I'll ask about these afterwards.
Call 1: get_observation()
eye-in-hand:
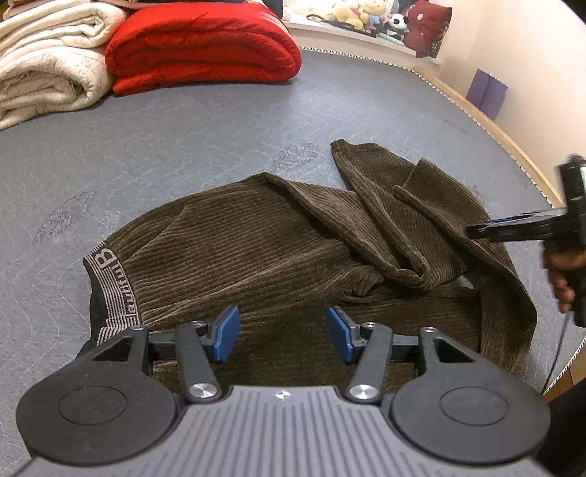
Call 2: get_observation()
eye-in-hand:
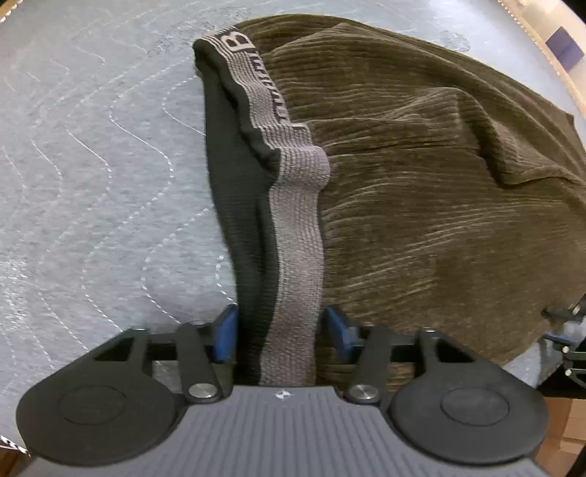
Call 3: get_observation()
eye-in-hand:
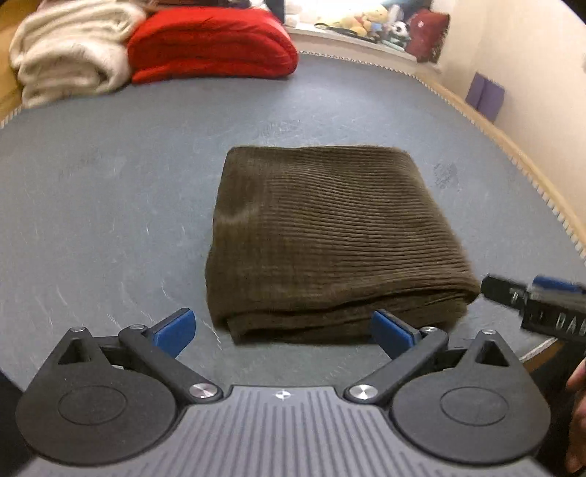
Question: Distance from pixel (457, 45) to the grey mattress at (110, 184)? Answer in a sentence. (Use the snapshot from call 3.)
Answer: Measured in 3D, the distance from the grey mattress at (110, 184) to pixel (457, 45) is 1.913 m.

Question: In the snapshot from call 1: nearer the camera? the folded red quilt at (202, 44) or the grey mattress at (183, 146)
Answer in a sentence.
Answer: Of the grey mattress at (183, 146) and the folded red quilt at (202, 44), the one nearer the lens is the grey mattress.

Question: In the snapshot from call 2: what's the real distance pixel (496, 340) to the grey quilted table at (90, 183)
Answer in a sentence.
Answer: Pixel (496, 340) and the grey quilted table at (90, 183) are 0.353 m apart.

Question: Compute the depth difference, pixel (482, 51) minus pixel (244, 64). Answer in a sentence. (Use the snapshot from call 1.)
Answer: From the viewpoint, pixel (482, 51) is farther than pixel (244, 64) by approximately 0.309 m.

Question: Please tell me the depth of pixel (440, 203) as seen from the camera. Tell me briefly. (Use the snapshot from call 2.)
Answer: From the lens, pixel (440, 203) is about 0.189 m away.

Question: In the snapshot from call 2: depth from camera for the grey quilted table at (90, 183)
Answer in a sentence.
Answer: The z-distance from the camera to the grey quilted table at (90, 183) is 0.165 m.

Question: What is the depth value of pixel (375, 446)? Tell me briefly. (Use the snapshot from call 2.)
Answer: Pixel (375, 446) has a depth from the camera of 0.043 m.

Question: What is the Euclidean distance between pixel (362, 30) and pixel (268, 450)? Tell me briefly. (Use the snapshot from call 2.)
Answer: The Euclidean distance from pixel (362, 30) to pixel (268, 450) measures 0.321 m.

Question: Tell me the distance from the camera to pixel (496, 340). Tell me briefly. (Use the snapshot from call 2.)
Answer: In camera coordinates, pixel (496, 340) has a depth of 0.175 m.

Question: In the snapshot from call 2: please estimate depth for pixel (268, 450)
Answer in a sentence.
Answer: As far as I can tell, pixel (268, 450) is 0.043 m from the camera.

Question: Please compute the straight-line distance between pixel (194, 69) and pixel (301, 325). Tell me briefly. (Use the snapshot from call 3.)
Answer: Going straight from pixel (194, 69) to pixel (301, 325) covers 0.916 m.

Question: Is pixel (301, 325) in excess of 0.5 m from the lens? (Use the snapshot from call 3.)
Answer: No

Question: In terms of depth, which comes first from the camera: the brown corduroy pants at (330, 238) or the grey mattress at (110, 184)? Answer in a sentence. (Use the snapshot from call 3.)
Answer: Comparing the brown corduroy pants at (330, 238) and the grey mattress at (110, 184), the smaller distance from the camera belongs to the brown corduroy pants.

